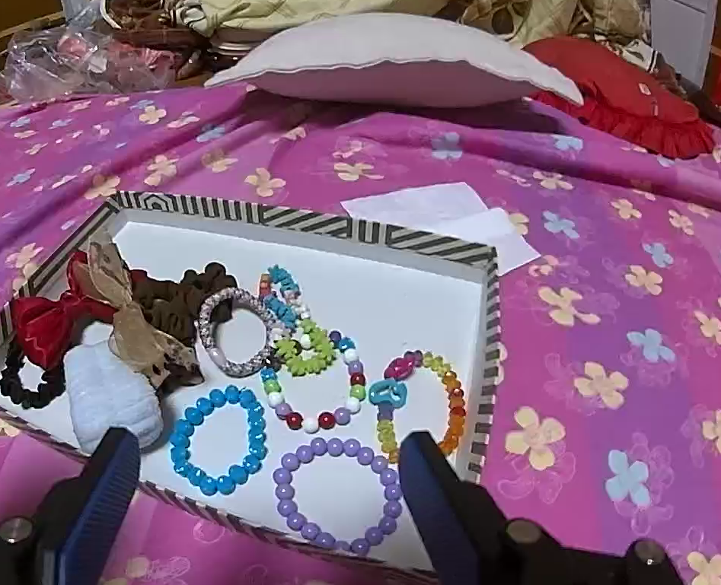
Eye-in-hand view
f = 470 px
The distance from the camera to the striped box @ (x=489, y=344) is 27.5 centimeters.
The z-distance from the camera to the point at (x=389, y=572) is 18.8 centimeters.
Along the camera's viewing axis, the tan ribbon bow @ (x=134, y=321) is 25.2 centimeters out.
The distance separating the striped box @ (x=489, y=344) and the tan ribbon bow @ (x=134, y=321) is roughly 21.4 centimeters.
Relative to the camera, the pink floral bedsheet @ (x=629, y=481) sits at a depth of 23.8 centimeters.
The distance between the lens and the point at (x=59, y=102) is 67.3 centimeters.
